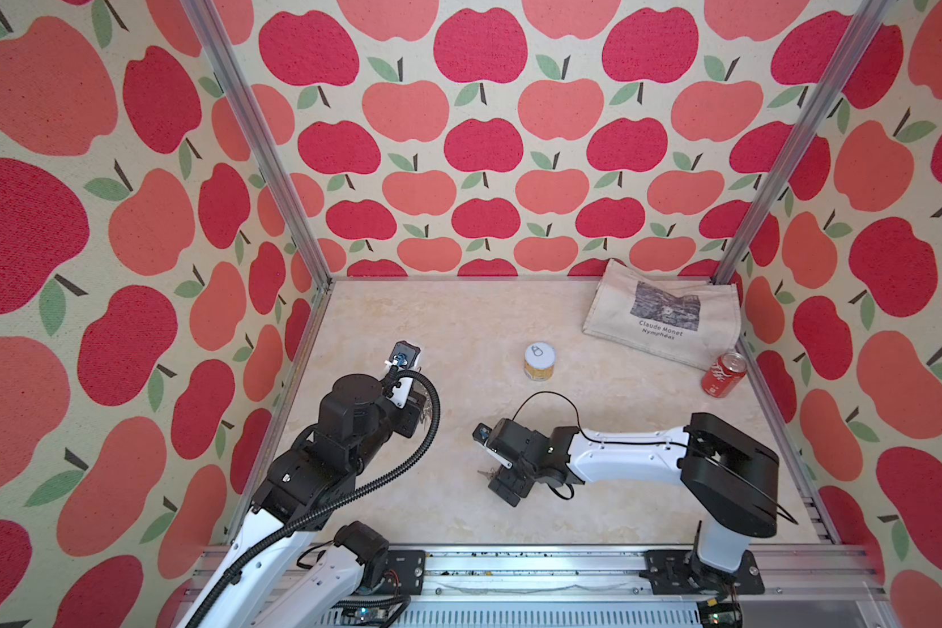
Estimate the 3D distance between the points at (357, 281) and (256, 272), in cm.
34.3
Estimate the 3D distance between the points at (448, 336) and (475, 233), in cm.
30.1
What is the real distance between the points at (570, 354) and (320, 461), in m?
0.71
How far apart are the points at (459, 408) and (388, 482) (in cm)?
52.1
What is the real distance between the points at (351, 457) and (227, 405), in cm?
50.5
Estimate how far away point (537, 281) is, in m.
1.26
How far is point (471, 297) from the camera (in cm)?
120.1
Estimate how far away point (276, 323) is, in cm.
103.2
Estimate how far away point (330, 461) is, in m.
0.50
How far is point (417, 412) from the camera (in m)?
0.60
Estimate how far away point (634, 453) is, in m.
0.53
